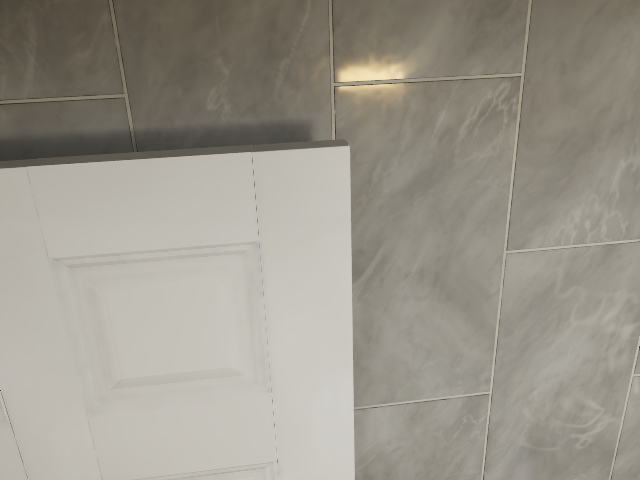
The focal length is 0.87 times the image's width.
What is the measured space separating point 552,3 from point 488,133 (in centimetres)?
17.6

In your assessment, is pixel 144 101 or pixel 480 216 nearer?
pixel 144 101

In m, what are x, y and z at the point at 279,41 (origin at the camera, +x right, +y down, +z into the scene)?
(-0.049, -0.242, 0.679)

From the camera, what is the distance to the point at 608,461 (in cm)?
103.0

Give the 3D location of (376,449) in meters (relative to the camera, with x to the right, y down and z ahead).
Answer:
(0.096, 0.355, 0.944)

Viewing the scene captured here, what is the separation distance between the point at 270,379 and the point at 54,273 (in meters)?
0.285

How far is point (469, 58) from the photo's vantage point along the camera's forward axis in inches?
28.24

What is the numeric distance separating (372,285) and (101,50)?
474mm

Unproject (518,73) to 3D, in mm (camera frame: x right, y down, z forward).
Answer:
(262, -220, 734)

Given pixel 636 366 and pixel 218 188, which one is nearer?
pixel 218 188

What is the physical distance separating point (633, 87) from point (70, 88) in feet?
2.409

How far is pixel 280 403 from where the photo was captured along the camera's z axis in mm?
723

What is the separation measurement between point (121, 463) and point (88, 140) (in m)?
0.417

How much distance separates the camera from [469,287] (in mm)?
847

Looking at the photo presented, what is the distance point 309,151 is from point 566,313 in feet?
1.775

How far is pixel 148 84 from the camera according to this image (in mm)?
677

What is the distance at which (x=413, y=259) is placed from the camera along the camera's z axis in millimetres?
817

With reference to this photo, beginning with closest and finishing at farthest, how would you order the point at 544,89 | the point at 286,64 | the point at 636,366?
the point at 286,64
the point at 544,89
the point at 636,366

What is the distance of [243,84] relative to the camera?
0.692m

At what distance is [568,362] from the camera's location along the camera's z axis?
929mm

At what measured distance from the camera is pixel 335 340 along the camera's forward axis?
69.8 centimetres

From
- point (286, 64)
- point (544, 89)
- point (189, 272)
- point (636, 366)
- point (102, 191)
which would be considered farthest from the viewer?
point (636, 366)

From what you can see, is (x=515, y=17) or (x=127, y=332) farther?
(x=515, y=17)
